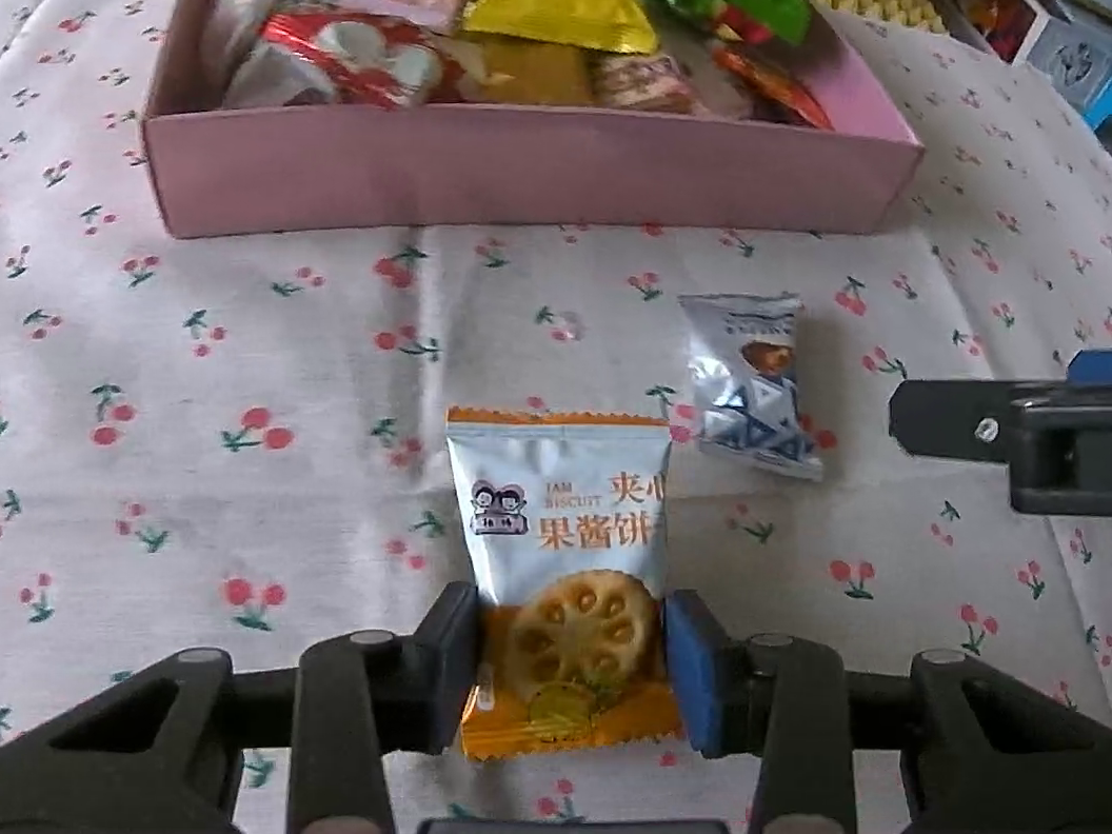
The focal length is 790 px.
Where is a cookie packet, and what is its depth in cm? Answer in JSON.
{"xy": [562, 496], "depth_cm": 15.8}
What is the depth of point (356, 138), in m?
0.195
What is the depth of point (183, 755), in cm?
6.8
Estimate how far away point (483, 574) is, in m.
0.150
